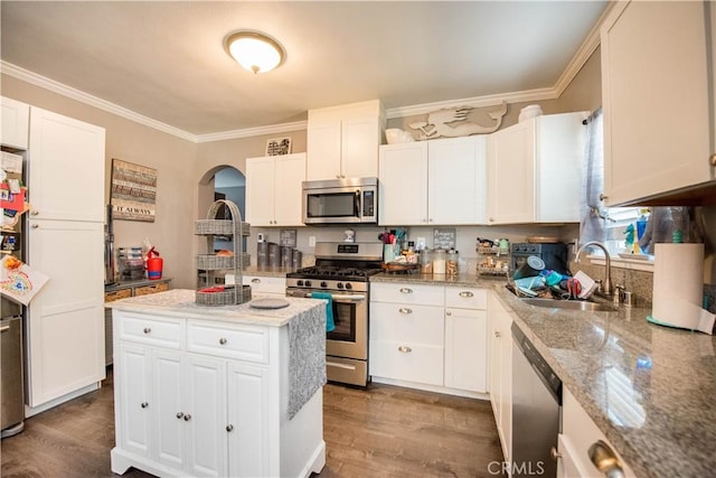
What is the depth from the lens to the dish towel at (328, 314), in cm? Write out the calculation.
Edge pixels: (314, 291), (332, 331)
Actual size parallel to the image plane ≈ 36.1 cm
Apparent size = √((332 − 314)² + (331 − 291)²) = 44 px
Focal length ≈ 300 px
Distance = focal length × actual size ÷ apparent size = 300 × 36.1 ÷ 44 = 246.1 cm
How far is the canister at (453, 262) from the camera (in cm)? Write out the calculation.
Edge pixels: (452, 249), (452, 276)
Actual size parallel to the image plane ≈ 25.9 cm
Apparent size = 276 − 249 = 27 px
Distance = focal length × actual size ÷ apparent size = 300 × 25.9 ÷ 27 = 287.8 cm
